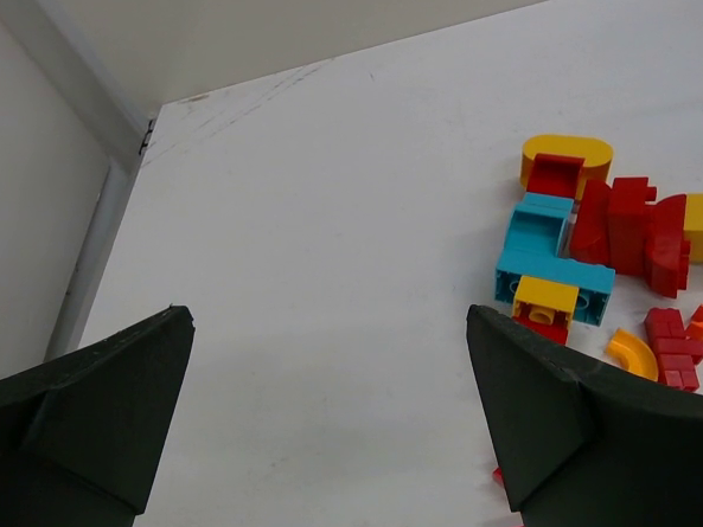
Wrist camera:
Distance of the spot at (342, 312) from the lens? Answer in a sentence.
It's about 36.3cm away.
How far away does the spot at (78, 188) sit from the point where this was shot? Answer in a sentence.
The spot at (78, 188) sits about 60.7cm away.
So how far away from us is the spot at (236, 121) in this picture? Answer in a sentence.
It's about 55.6cm away.
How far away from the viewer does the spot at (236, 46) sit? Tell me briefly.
Around 56.5cm.
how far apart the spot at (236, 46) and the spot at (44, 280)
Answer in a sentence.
My estimate is 35.6cm.
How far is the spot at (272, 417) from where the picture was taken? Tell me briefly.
32.7cm, roughly.
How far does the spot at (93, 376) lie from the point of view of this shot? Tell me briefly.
Depth: 9.3cm.
